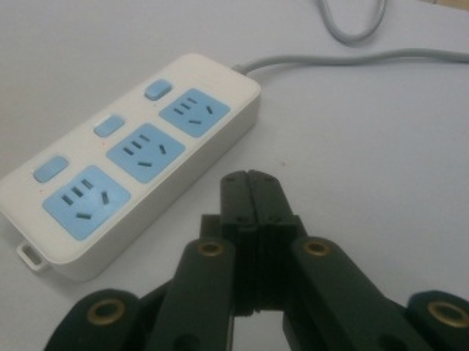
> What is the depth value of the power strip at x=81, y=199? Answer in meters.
0.164 meters
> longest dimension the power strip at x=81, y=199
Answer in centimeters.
17.7 centimeters
